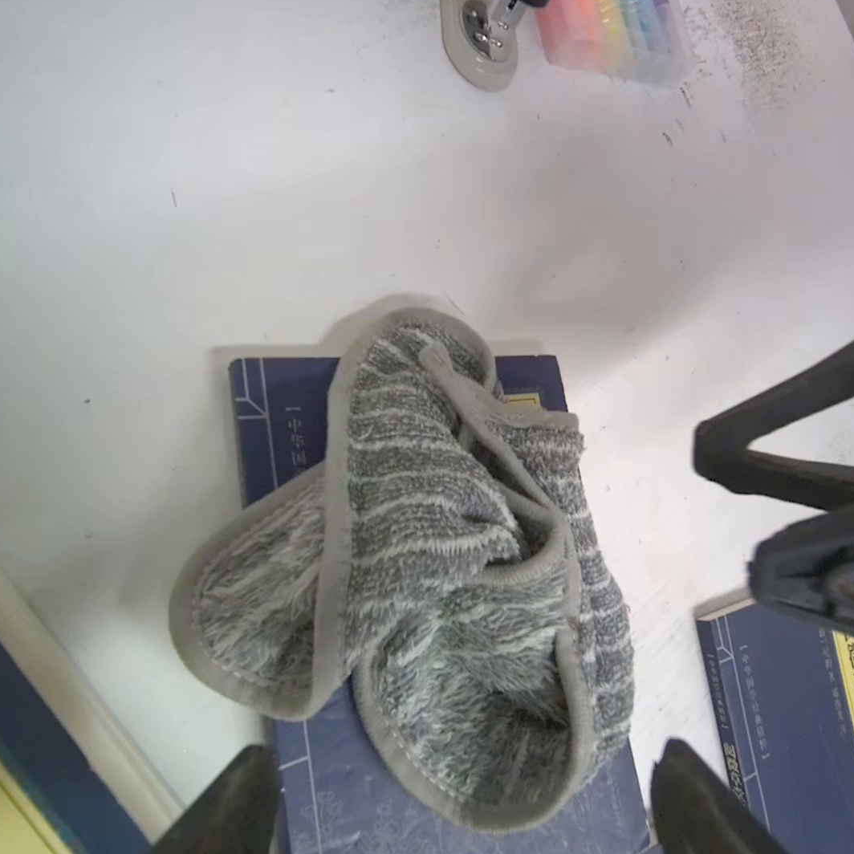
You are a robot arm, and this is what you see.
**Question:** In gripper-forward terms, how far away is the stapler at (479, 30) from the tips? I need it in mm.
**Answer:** 237 mm

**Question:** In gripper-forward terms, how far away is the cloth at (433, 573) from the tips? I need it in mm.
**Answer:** 55 mm

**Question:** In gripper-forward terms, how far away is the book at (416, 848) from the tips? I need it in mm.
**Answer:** 40 mm

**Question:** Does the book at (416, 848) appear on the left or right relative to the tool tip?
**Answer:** left

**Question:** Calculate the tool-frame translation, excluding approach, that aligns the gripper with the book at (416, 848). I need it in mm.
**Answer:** left 18 mm, down 93 mm

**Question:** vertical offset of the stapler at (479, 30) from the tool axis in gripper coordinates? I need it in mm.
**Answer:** up 143 mm

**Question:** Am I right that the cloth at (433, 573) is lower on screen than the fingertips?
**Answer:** no

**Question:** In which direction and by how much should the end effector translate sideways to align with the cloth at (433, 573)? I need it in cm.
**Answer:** left 1.1 cm

